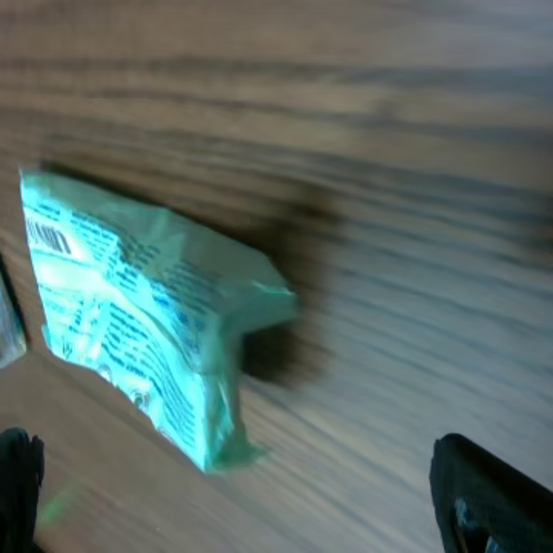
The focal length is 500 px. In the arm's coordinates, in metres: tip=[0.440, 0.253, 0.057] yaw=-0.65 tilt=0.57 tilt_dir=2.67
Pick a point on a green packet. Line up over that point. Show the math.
Green packet: at (155, 289)
Spot straight below the gripper: (363, 307)
Gap right in the image ≈ -0.049 m
Gap up in the image ≈ 0.004 m
Image right, in the arm's axes = (cos(yaw), sin(yaw)) = (cos(-0.65), sin(-0.65)) = (0.796, -0.605)
Image up, in the arm's axes = (-sin(yaw), cos(yaw)) = (0.605, 0.796)
Move = gap right * image right + gap up * image up = -0.049 * (0.796, -0.605) + 0.004 * (0.605, 0.796) = (-0.037, 0.033) m
New position = tip + move = (0.440, 0.253) + (-0.037, 0.033) = (0.403, 0.286) m
Length of the move = sqrt((-0.037)^2 + 0.033^2) = 0.050 m
Lined up already (within 0.02 m)? 0.050 >= 0.02, so no
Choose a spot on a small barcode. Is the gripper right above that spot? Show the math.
Small barcode: at (43, 232)
Spot straight below the gripper: (363, 307)
Gap right in the image ≈ -0.109 m
Gap up in the image ≈ 0.003 m
Image right, in the arm's axes = (cos(yaw), sin(yaw)) = (cos(-0.65), sin(-0.65)) = (0.796, -0.605)
Image up, in the arm's axes = (-sin(yaw), cos(yaw)) = (0.605, 0.796)
Move = gap right * image right + gap up * image up = -0.109 * (0.796, -0.605) + 0.003 * (0.605, 0.796) = (-0.085, 0.068) m
New position = tip + move = (0.440, 0.253) + (-0.085, 0.068) = (0.355, 0.321) m
Length of the move = sqrt((-0.085)^2 + 0.068^2) = 0.109 m
Lined up (within 0.02 m)? 0.109 >= 0.02, so no
